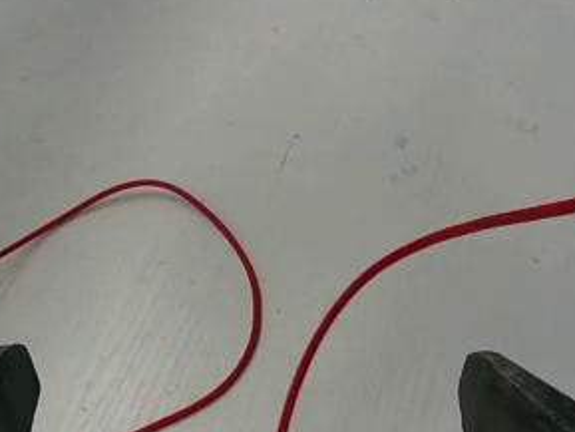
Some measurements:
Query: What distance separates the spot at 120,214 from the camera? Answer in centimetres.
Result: 35.8 cm or so.
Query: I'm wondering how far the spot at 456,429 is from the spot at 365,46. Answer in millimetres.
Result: 198 mm
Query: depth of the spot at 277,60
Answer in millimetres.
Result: The spot at 277,60 sits about 396 mm away.
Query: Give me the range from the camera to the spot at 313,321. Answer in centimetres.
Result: Estimated at 30.9 cm.
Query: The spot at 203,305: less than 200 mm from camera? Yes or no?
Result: no
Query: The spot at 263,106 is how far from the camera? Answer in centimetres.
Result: I'd say 38.0 cm.
